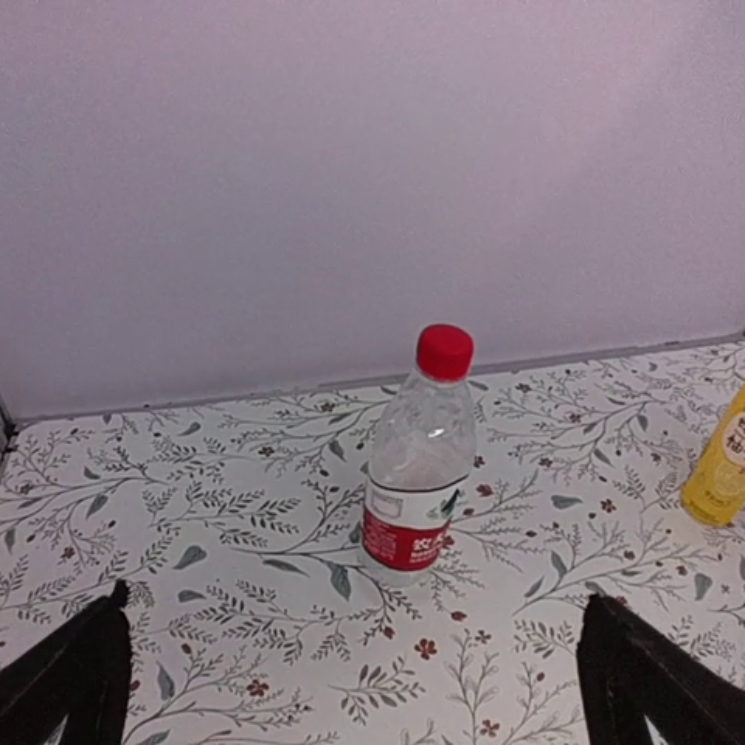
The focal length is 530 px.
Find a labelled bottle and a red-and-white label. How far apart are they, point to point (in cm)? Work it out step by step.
Labelled bottle: at (742, 446), depth: about 38.2 cm
Red-and-white label: at (405, 523), depth: about 34.5 cm
Difference across the image: about 31.5 cm
Depth difference = 38.2 - 34.5 = 3.7 cm
Distance = sqrt(difference across the image^2 + depth difference^2) = sqrt(31.5^2 + 3.7^2) = 31.7 cm
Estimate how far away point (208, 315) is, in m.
0.56
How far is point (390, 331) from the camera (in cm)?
61.7
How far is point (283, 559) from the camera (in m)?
0.42
